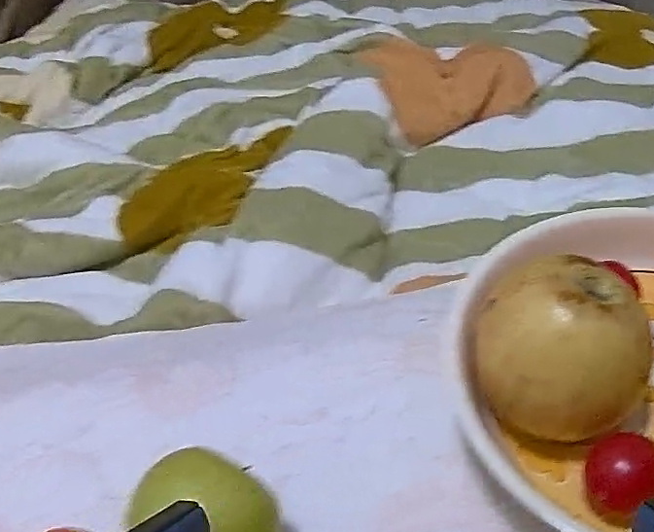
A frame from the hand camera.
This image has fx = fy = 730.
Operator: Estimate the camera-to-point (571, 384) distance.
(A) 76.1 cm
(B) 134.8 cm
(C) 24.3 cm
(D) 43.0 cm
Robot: (C)
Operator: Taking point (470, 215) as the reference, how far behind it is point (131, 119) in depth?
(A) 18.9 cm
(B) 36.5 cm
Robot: (A)
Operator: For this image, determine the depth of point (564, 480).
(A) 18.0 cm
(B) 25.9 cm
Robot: (B)
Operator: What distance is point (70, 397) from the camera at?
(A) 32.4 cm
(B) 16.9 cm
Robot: (A)
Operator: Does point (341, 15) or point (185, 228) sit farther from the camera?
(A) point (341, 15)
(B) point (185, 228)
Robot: (A)
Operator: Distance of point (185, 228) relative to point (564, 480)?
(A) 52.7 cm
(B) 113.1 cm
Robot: (A)
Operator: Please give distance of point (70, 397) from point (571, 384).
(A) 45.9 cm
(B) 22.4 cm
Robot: (B)
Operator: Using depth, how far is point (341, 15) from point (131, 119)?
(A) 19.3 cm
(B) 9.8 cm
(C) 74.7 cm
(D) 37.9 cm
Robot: (D)
